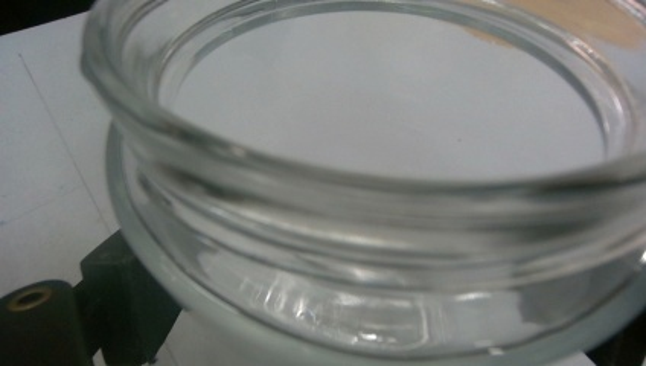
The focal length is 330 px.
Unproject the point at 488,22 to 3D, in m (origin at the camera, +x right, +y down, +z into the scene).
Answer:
(0.155, -0.150, 0.308)

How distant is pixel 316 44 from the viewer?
290 millimetres

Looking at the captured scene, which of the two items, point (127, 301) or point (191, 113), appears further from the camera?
point (191, 113)

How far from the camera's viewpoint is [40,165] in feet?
0.662

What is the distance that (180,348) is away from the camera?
120mm

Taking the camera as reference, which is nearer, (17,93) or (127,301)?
(127,301)

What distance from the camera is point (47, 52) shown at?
28.4cm

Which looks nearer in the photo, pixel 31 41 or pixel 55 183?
pixel 55 183

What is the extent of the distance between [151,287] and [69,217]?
15.3cm

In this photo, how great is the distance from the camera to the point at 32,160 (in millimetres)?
204

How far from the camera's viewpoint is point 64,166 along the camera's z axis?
20.1 cm

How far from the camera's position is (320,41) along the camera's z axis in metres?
0.293

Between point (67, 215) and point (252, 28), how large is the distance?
0.687 feet

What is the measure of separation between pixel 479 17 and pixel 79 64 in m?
0.354

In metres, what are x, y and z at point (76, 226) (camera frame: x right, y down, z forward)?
(-0.130, 0.023, 0.174)

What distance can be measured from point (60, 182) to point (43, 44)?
0.599ft

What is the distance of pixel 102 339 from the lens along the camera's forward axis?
5.7 centimetres

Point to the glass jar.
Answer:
[366, 199]
